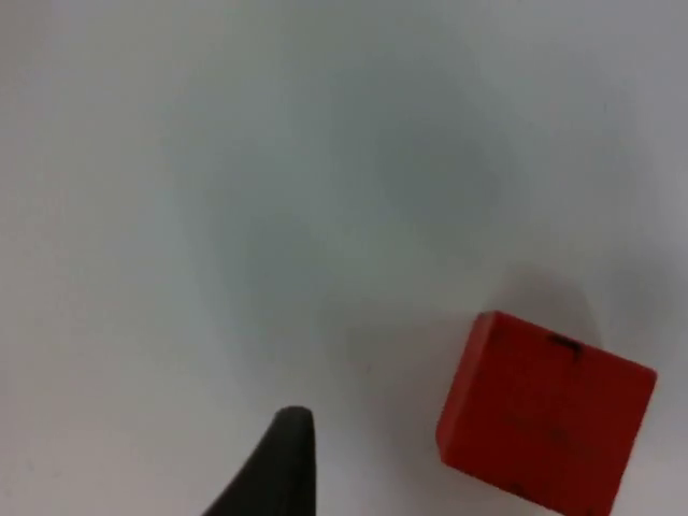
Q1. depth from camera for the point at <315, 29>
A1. 0.271 m

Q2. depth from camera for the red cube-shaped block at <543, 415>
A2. 0.199 m

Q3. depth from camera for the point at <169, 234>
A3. 0.269 m

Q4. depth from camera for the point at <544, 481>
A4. 0.197 m

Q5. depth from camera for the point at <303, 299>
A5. 0.260 m

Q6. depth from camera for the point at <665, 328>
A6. 0.242 m

